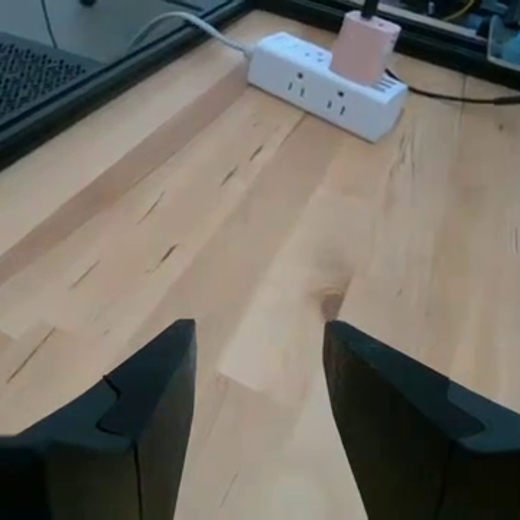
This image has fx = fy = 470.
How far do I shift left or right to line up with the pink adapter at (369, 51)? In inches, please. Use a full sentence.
For the fingers to line up with the pink adapter at (369, 51), the hand should shift 4.1 inches right.
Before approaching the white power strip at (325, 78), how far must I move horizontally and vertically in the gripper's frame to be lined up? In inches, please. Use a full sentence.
To line the gripper up with the white power strip at (325, 78) in its own frame, it should move 3.0 inches right and 2.7 inches up.
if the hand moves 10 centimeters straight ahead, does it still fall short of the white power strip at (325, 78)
Yes
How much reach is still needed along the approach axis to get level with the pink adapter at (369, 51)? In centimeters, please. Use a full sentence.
Moving straight along its axis, the tool tip reaches the level of the pink adapter at (369, 51) after 29.8 centimeters.
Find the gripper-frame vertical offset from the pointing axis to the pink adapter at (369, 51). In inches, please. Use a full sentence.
For the arm to point straight at the pink adapter at (369, 51), its up/down shift in the tool frame is 3.5 inches up.
